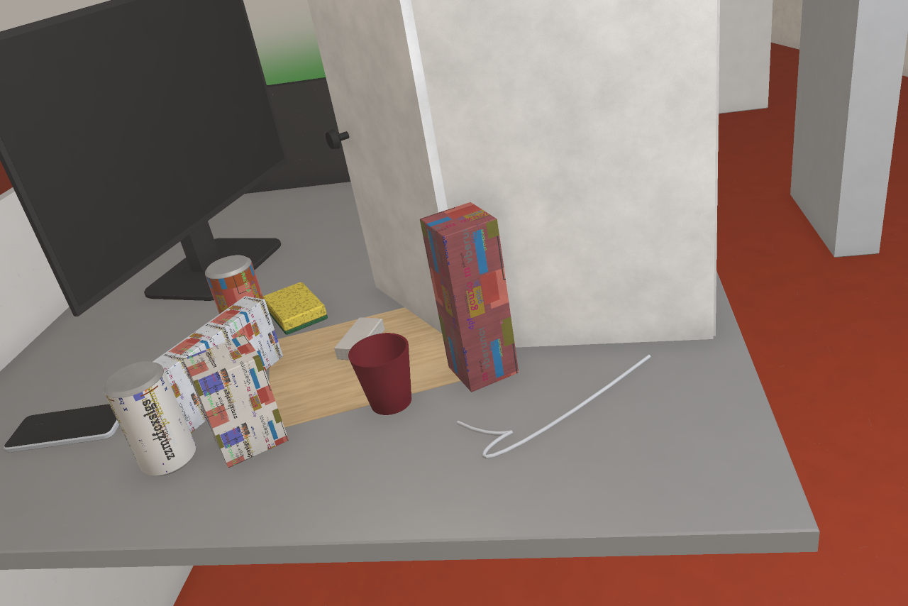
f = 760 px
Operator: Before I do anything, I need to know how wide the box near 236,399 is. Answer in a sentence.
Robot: From the image, the width of the box near 236,399 is estimated at 7.6 centimetres.
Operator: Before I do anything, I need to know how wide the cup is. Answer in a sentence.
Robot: From the image, the width of the cup is estimated at 6.1 centimetres.
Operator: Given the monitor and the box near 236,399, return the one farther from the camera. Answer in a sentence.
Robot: Checking the monitor against the box near 236,399, the farther from the camera turns out to be the monitor.
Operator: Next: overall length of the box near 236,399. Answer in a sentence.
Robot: Along its longest axis, the box near 236,399 measures 13.4 centimetres.
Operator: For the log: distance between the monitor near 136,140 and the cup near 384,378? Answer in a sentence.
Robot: The straight-line distance between the monitor near 136,140 and the cup near 384,378 is 61.3 centimetres.
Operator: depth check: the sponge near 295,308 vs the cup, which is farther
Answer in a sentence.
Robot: Of the sponge near 295,308 and the cup, the more remote from the camera is the sponge.
